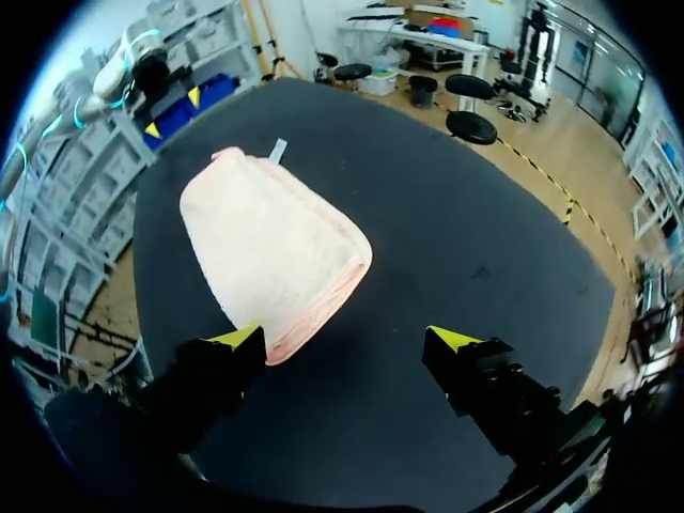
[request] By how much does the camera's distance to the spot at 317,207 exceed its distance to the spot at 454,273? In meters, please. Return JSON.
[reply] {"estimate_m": 0.059}
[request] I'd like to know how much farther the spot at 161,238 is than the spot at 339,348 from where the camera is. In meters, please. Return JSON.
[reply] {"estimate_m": 0.145}
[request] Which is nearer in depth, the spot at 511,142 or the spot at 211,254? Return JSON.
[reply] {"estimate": "spot at 211,254"}
